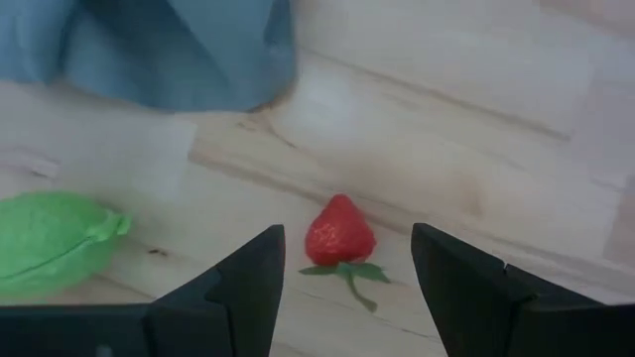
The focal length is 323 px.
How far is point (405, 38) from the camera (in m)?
0.164
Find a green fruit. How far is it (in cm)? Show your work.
Position in the image: (49, 241)
Edges: (65, 191), (65, 287)
Size in the image = 287 - 191 = 96 px
Actual size ~ 4.4 cm
Distance from the camera = focal length * actual size / size in the image = 323 * 4.4 / 96 = 14.8 cm
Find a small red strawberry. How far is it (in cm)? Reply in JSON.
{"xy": [337, 233], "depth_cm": 14.1}
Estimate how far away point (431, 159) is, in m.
0.163
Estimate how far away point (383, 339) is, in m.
0.165
